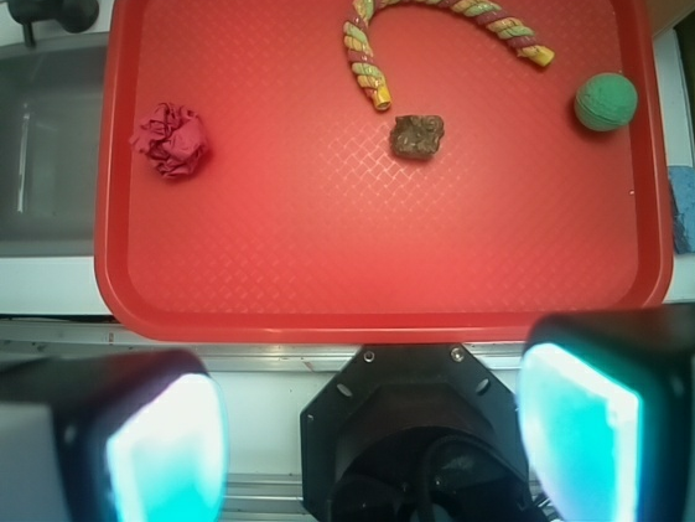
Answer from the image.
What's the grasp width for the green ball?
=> About 4.2 cm across.
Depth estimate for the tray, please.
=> I'd estimate 29.7 cm.
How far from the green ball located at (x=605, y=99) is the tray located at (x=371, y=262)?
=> Roughly 20.0 cm.
